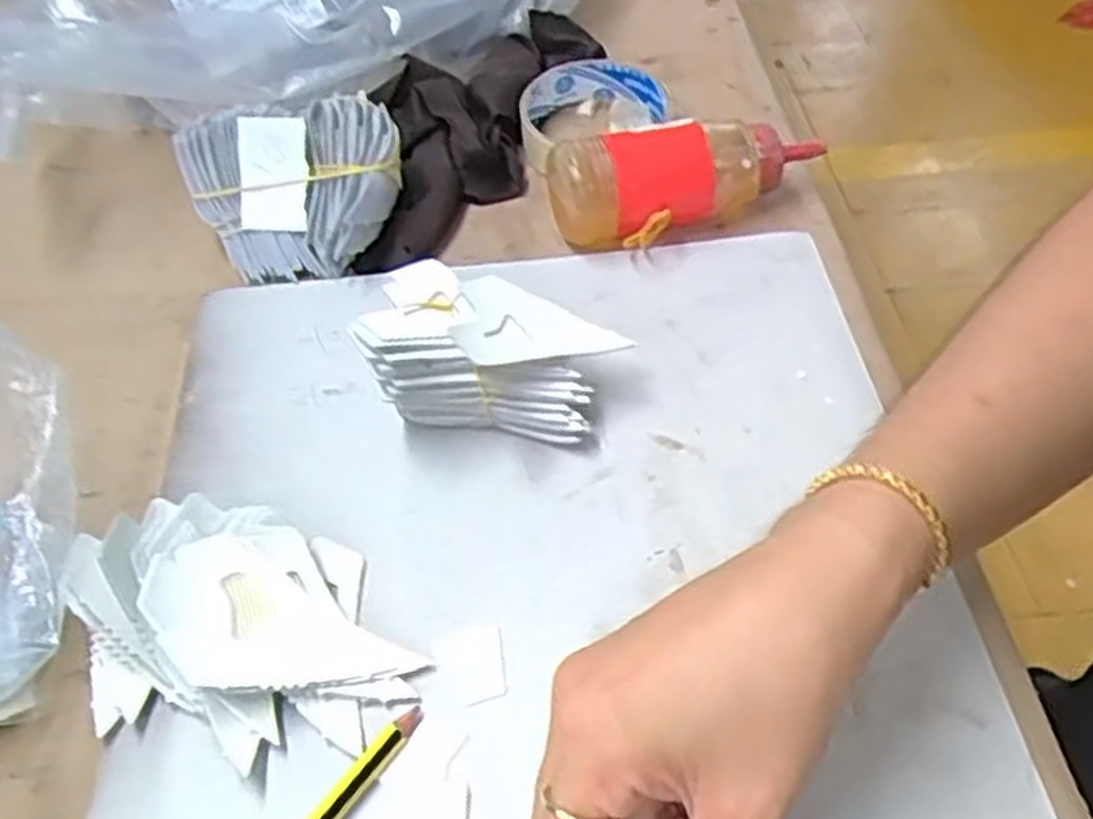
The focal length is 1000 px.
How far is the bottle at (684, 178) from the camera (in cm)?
50.7
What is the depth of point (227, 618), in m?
0.332
